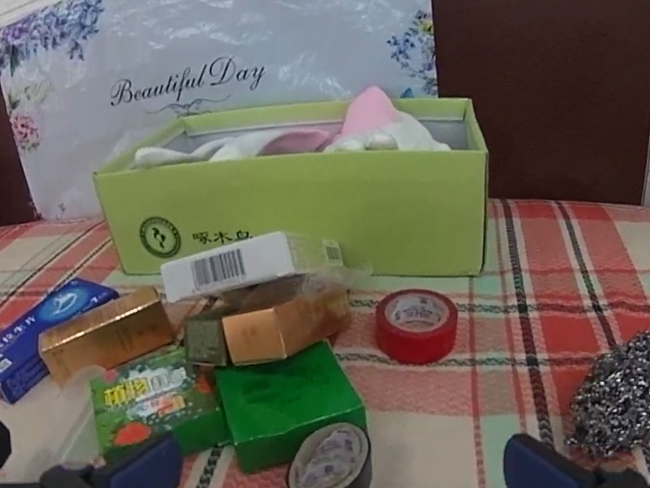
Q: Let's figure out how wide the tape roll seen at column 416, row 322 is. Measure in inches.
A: Just about 1.8 in.
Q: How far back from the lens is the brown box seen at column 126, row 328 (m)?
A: Its depth is about 0.281 m.
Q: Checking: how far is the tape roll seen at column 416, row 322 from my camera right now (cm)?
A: The camera is 27.7 cm from the tape roll seen at column 416, row 322.
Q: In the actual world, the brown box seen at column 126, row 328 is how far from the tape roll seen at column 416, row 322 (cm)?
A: Around 16.9 cm.
